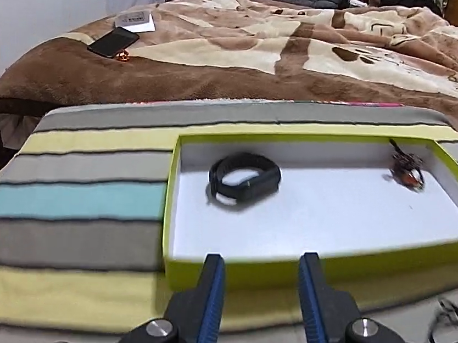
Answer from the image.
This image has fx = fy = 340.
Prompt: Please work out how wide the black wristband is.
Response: 6.1 cm

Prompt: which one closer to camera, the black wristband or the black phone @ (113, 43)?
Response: the black wristband

